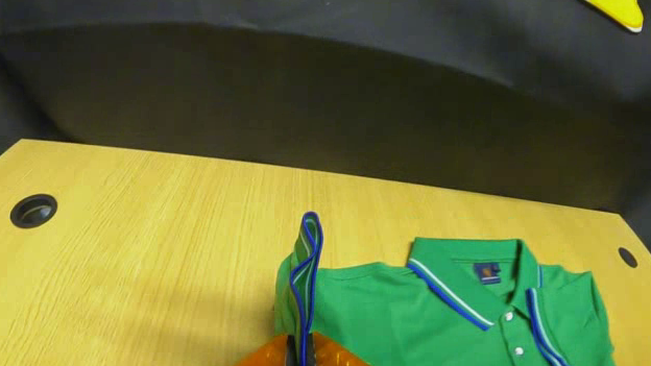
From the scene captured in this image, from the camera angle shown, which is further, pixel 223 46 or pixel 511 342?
pixel 223 46

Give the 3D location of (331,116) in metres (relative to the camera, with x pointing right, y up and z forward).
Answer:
(0.007, 0.082, 0.354)

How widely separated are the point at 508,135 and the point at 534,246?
163mm

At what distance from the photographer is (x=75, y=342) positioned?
15.5 centimetres

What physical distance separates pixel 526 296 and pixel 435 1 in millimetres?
333

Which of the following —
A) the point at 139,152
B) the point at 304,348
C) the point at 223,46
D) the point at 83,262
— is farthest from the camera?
the point at 139,152

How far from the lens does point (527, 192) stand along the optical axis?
17.53 inches

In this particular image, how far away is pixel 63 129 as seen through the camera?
1.101ft

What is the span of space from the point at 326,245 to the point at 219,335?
0.443ft

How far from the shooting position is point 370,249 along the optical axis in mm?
304

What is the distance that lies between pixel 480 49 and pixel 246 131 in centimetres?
27.8

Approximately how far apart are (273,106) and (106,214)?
211 mm

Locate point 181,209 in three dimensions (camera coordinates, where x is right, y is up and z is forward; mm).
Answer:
(-139, -27, 299)

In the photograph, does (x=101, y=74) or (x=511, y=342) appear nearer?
(x=511, y=342)

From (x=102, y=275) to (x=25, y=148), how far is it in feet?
0.942

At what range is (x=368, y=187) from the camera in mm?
394

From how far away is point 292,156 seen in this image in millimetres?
389

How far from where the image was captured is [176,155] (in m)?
0.374

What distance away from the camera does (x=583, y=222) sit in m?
0.435

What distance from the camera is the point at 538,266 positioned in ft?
0.997

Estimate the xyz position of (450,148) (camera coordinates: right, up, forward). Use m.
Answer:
(0.153, 0.049, 0.387)

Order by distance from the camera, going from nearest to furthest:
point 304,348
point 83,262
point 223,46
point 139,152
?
point 304,348
point 83,262
point 223,46
point 139,152

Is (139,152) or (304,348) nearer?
(304,348)
